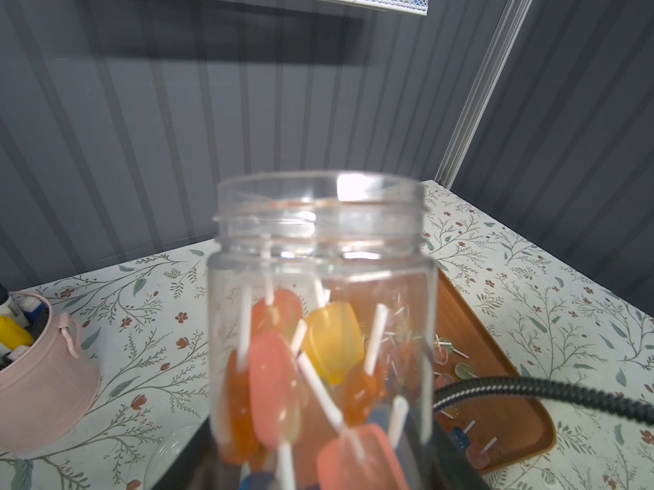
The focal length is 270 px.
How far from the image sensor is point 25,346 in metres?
0.22

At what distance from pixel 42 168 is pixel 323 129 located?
421 millimetres

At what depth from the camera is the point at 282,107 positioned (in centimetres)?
45.9

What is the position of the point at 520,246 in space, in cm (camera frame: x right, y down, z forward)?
(42.6, 0.3, 62.3)

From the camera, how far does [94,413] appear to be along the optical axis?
290 mm

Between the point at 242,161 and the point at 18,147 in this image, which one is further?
the point at 242,161

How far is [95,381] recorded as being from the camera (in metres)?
0.30

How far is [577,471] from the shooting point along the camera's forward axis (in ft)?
1.06

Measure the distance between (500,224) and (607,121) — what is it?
25.0 centimetres

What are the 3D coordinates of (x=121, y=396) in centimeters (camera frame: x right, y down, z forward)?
(-23.6, 16.2, 30.5)

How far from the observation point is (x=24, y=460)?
0.26m

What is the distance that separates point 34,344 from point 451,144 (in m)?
0.89

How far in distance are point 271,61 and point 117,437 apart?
48.5cm

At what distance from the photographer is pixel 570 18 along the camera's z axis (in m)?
0.55

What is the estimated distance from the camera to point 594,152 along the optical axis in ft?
1.86

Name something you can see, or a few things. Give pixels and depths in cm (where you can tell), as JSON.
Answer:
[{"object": "pink bucket", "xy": [21, 382], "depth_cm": 22.0}, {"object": "clear jar", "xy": [319, 262]}]

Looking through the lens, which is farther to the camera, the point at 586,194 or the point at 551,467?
the point at 586,194

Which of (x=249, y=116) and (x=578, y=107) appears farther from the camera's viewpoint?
(x=578, y=107)
